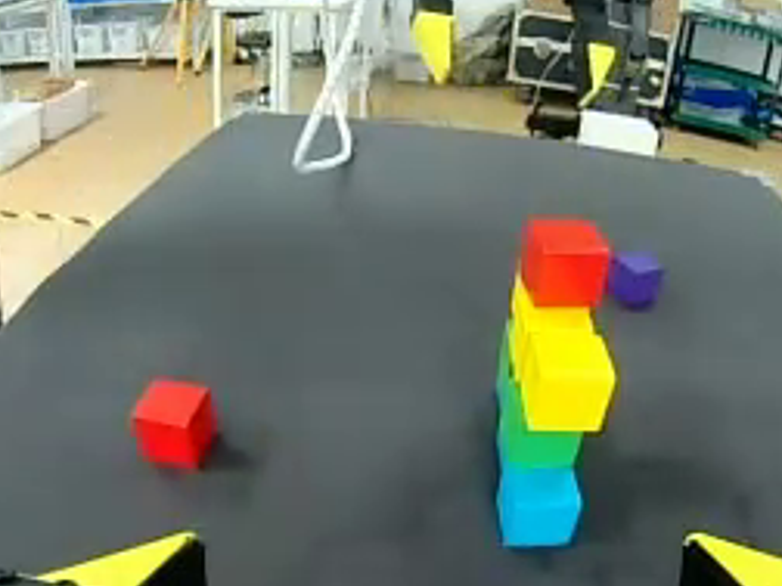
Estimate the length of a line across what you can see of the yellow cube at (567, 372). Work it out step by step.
Actual span ≈ 4.1 cm
Opposite edges: (567, 330), (567, 429)
Span in pixels = 429 - 330 = 99 px
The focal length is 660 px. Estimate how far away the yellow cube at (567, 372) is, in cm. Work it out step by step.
Depth = focal length × actual span / span in pixels = 660 × 4.1 / 99 = 27.3 cm
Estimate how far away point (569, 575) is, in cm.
27.2
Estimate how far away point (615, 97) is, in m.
2.604
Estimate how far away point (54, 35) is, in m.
3.352
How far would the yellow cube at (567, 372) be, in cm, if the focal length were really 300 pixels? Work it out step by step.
Depth = focal length × actual span / span in pixels = 300 × 4.1 / 99 = 12.4 cm
